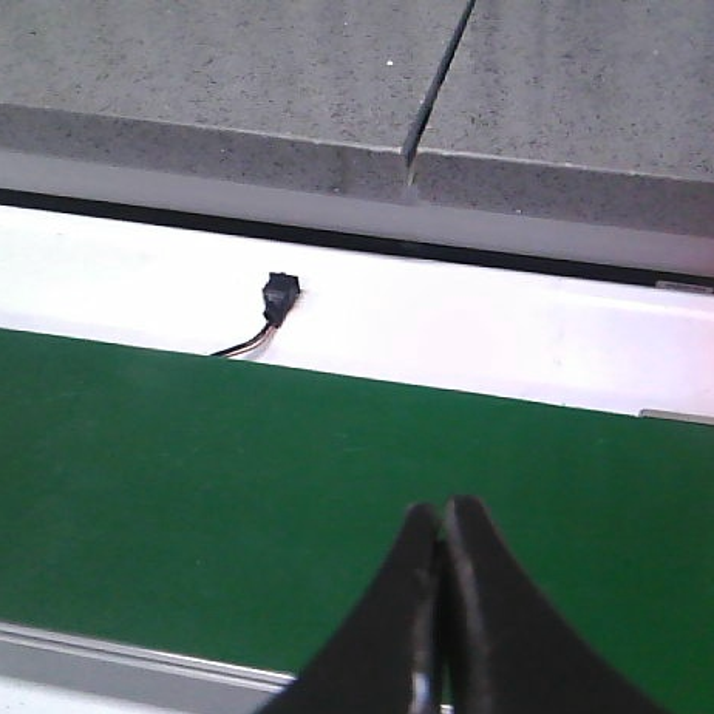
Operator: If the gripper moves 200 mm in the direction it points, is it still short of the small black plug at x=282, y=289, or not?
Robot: yep
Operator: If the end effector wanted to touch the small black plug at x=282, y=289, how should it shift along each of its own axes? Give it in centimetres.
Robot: left 11.2 cm, down 7.1 cm, forward 40.3 cm
